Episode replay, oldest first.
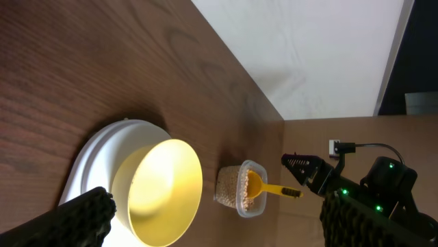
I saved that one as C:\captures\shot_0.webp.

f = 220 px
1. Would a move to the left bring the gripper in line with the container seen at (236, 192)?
Nope
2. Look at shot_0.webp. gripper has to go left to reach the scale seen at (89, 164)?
Yep
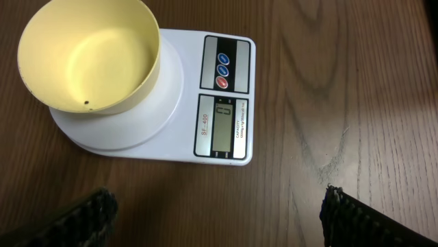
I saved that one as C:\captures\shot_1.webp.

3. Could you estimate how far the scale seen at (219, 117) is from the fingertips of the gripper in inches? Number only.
6.0
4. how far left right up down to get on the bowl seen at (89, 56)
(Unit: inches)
5.3 to the left, then 1.4 up
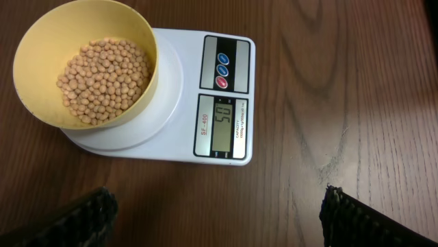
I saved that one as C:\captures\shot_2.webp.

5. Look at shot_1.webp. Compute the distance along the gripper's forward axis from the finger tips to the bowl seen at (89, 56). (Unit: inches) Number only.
6.5
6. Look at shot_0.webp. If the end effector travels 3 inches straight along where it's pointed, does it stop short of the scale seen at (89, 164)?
Yep
